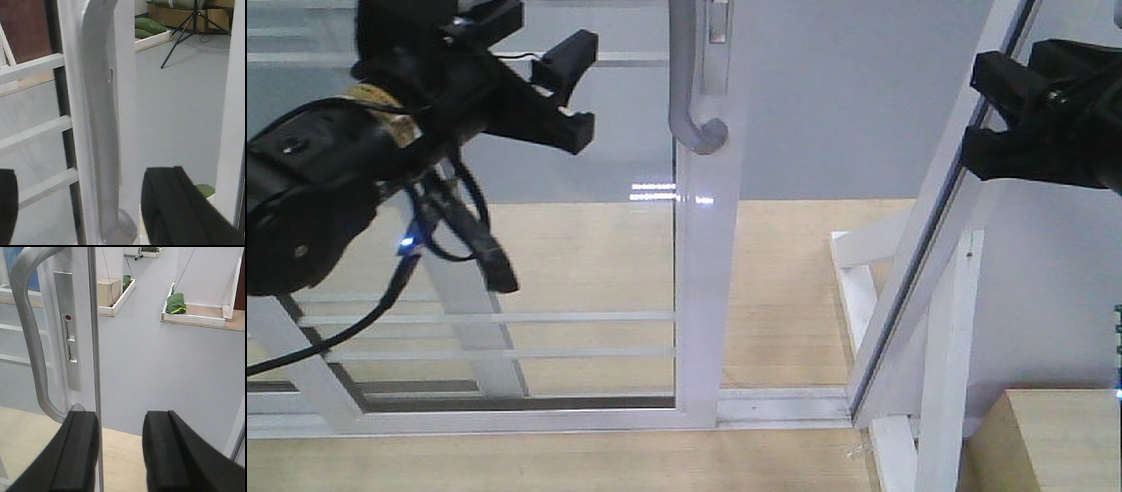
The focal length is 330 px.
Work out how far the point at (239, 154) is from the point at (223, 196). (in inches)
~4.2 in
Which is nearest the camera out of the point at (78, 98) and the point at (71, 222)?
the point at (78, 98)
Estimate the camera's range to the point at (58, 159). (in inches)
~13.7 in
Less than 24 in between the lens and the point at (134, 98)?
yep
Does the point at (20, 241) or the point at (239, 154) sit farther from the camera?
the point at (239, 154)
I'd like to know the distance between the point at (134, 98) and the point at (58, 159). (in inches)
~4.1 in
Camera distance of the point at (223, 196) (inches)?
~26.6 in
